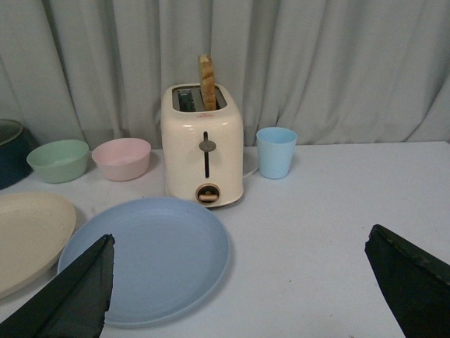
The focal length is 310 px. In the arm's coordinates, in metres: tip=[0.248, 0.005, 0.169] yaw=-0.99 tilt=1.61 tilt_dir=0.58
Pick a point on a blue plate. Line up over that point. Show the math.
Blue plate: at (172, 246)
Spot straight below the gripper: below the image
Error right in the image ≈ -0.061 m
Error up in the image ≈ 0.268 m
Image right, in the arm's axes = (cos(yaw), sin(yaw)) = (cos(-0.99), sin(-0.99)) = (0.549, -0.836)
Image up, in the arm's axes = (-sin(yaw), cos(yaw)) = (0.836, 0.549)
Move = error right · image right + error up · image up = -0.061 · (0.549, -0.836) + 0.268 · (0.836, 0.549) = (0.191, 0.198) m
Target = tip + move = (0.248, 0.005) + (0.191, 0.198) = (0.439, 0.203) m
Distance to move = √(0.191² + 0.198²) = 0.275 m
Lined up already (within 0.02 m)? 0.275 ≥ 0.02, so no
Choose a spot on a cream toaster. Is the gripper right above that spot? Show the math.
Cream toaster: at (203, 141)
Spot straight below the gripper: below the image
Error right in the image ≈ -0.011 m
Error up in the image ≈ 0.339 m
Image right, in the arm's axes = (cos(yaw), sin(yaw)) = (cos(-0.99), sin(-0.99)) = (0.549, -0.836)
Image up, in the arm's axes = (-sin(yaw), cos(yaw)) = (0.836, 0.549)
Move = error right · image right + error up · image up = -0.011 · (0.549, -0.836) + 0.339 · (0.836, 0.549) = (0.277, 0.195) m
Target = tip + move = (0.248, 0.005) + (0.277, 0.195) = (0.525, 0.200) m
Distance to move = √(0.277² + 0.195²) = 0.339 m
Lined up (within 0.02 m)? 0.339 ≥ 0.02, so no
